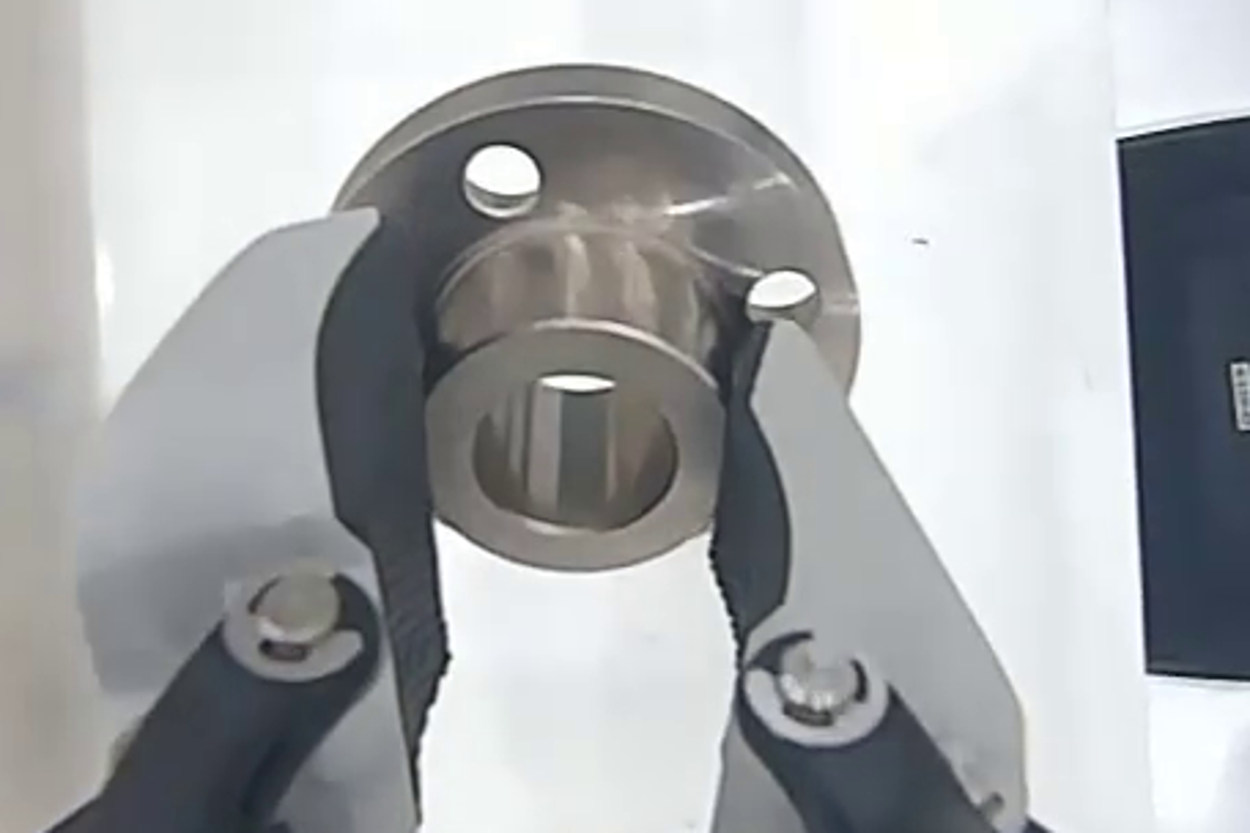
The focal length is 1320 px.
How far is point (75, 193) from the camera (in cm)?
34.6
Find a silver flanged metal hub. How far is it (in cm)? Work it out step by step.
Location: (590, 226)
Edge pixels: (540, 71), (691, 535)
Span in the image = sqrt((691 - 540)^2 + (535 - 71)^2) = 488 px
Physical span: about 4.7 cm
Distance = focal length * physical span / span in the image = 1320 * 4.7 / 488 = 12.7 cm
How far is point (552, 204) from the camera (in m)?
0.123
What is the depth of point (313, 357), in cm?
9.8
